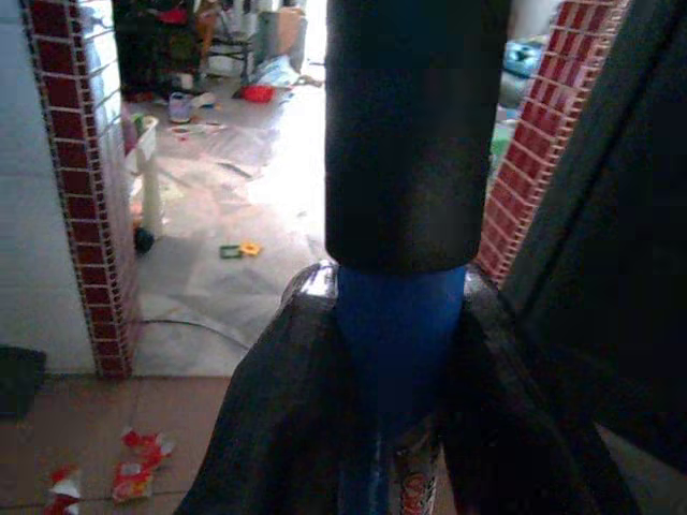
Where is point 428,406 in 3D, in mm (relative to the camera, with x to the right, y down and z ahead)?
(15, 26, 74)

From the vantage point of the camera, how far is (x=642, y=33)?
80.3 cm

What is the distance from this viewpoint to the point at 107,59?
762 millimetres

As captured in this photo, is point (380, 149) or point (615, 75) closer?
point (380, 149)

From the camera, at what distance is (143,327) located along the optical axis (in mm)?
1158

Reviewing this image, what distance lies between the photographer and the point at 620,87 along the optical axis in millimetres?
856

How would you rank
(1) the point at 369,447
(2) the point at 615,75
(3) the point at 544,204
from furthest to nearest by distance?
(3) the point at 544,204
(2) the point at 615,75
(1) the point at 369,447

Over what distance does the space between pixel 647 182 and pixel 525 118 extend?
1.010 feet

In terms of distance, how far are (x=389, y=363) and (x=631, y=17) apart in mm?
996

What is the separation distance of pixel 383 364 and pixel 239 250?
1506 mm

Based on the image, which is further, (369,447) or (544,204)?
(544,204)

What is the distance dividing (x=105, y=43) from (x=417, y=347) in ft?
2.893

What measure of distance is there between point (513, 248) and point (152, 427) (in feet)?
3.052

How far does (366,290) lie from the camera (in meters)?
0.063

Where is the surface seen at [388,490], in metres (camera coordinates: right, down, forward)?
(0.009, 0.046, 0.083)

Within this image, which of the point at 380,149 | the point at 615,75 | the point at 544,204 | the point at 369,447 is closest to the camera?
the point at 380,149

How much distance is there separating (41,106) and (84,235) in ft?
0.772

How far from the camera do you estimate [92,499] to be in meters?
0.809

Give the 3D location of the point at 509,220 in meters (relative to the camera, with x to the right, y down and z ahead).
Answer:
(0.420, -0.079, 1.095)

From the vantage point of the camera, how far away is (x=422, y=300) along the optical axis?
6.2 centimetres

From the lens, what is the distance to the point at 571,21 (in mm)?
899

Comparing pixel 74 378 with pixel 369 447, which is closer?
pixel 369 447

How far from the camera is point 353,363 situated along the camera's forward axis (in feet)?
0.224
